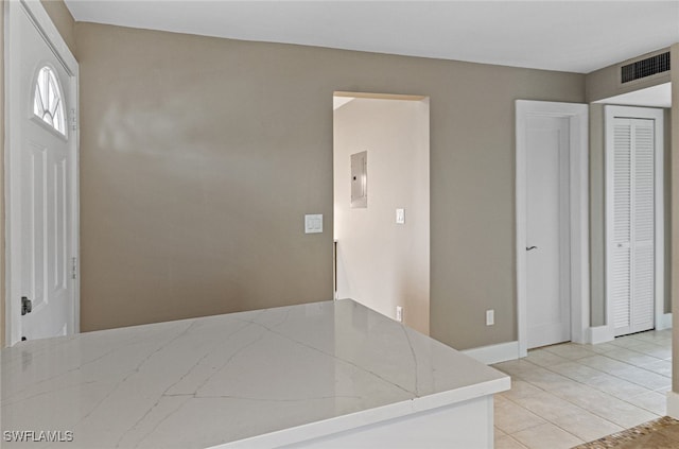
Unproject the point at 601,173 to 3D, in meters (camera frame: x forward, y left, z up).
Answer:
(4.06, -2.30, 0.45)

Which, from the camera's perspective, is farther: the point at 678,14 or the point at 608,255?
the point at 608,255

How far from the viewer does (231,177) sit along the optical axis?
2.96 meters

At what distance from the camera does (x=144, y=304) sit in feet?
9.22

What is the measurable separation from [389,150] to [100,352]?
3226mm

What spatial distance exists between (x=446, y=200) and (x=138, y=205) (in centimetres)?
218

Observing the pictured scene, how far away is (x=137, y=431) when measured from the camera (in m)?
0.81

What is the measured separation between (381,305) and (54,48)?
10.6ft

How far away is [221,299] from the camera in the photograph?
9.71 feet

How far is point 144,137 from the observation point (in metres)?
2.78

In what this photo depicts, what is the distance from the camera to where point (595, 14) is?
8.80 feet

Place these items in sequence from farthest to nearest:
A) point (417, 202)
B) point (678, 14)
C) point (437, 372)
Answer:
point (417, 202) > point (678, 14) > point (437, 372)

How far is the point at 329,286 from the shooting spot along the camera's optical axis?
322 cm

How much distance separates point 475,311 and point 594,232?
1367 mm

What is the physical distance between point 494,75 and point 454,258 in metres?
1.49

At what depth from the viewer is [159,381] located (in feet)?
3.34

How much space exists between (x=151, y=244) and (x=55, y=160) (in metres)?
0.79

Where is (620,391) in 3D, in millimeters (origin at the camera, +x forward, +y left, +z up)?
(3150, -1915, -1136)

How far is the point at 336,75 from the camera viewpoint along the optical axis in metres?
3.21

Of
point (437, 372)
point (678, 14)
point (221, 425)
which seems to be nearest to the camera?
point (221, 425)

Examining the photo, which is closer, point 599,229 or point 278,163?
point 278,163

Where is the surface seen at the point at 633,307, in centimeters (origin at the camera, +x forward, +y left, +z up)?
(433, -276, -78)

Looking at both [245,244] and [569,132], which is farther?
[569,132]
